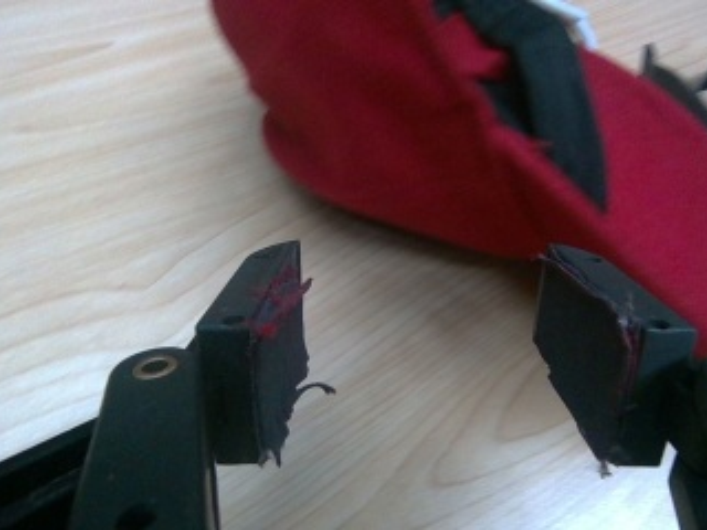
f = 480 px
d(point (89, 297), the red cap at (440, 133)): 142 millimetres.
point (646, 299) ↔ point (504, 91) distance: 86 millimetres.
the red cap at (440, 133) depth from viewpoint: 144 millimetres.
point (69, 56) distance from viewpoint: 263 millimetres.
